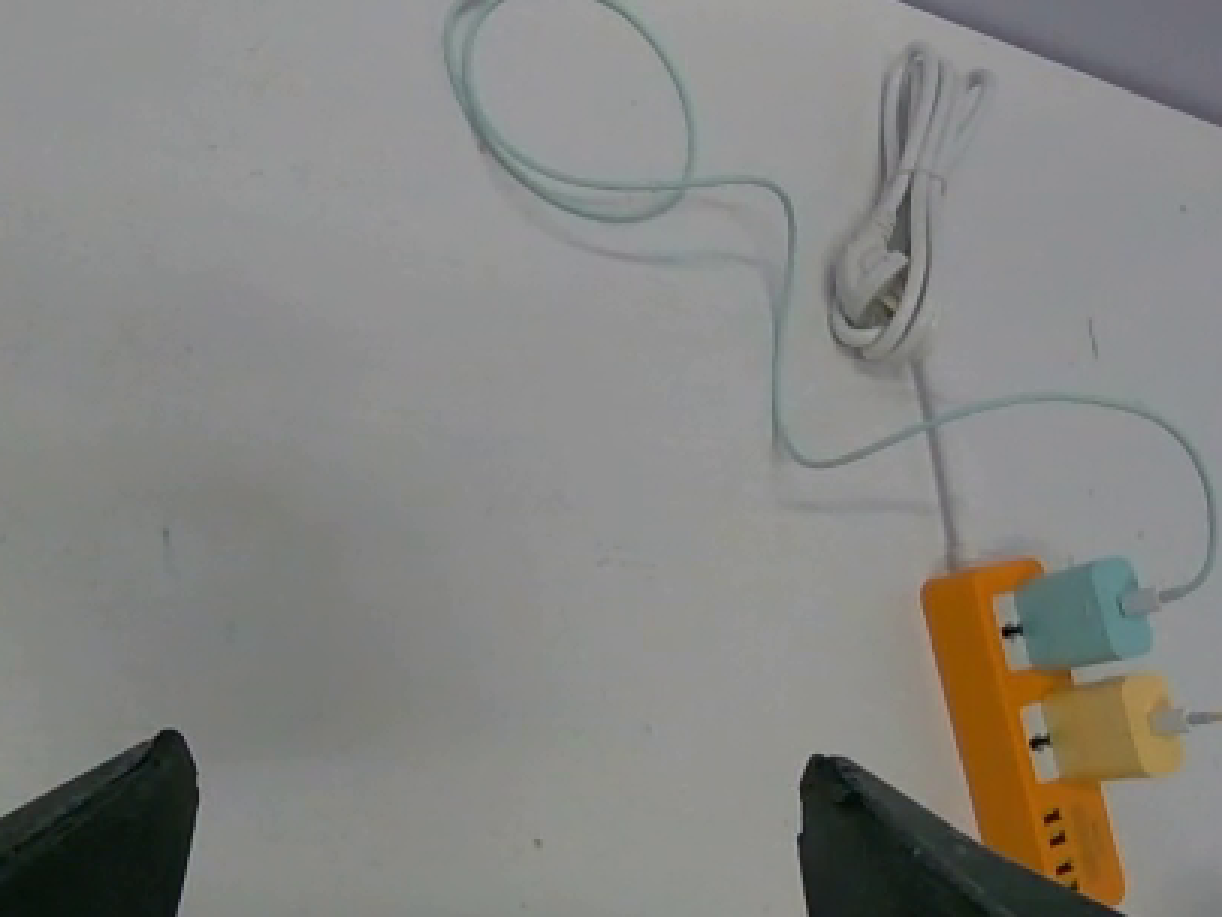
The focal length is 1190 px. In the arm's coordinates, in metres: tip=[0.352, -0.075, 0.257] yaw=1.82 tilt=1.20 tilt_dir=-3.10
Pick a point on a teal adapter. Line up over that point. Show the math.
Teal adapter: pixel (1075, 613)
Spot straight below the gripper: (140, 875)
Gap right in the image ≈ 0.356 m
Gap up in the image ≈ 0.121 m
Image right, in the arm's axes = (cos(yaw), sin(yaw)) = (cos(1.82), sin(1.82)) = (-0.247, 0.969)
Image up, in the arm's axes = (-sin(yaw), cos(yaw)) = (-0.969, -0.247)
Move = gap right × image right + gap up × image up = 0.356 × (-0.247, 0.969) + 0.121 × (-0.969, -0.247) = (-0.205, 0.315) m
Target = tip + move = (0.352, -0.075) + (-0.205, 0.315) = (0.147, 0.240) m
Distance to move = √((-0.205)² + 0.315²) = 0.376 m
Lined up before moving (within 0.02 m)? 0.376 ≥ 0.02, so no
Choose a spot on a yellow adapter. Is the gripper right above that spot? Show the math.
Yellow adapter: pixel (1114, 725)
Spot straight below the gripper: (140, 875)
Gap right in the image ≈ 0.369 m
Gap up in the image ≈ 0.074 m
Image right, in the arm's axes = (cos(yaw), sin(yaw)) = (cos(1.82), sin(1.82)) = (-0.247, 0.969)
Image up, in the arm's axes = (-sin(yaw), cos(yaw)) = (-0.969, -0.247)
Move = gap right × image right + gap up × image up = 0.369 × (-0.247, 0.969) + 0.074 × (-0.969, -0.247) = (-0.163, 0.339) m
Target = tip + move = (0.352, -0.075) + (-0.163, 0.339) = (0.189, 0.264) m
Distance to move = √((-0.163)² + 0.339²) = 0.376 m
Lined up (within 0.02 m)? 0.376 ≥ 0.02, so no
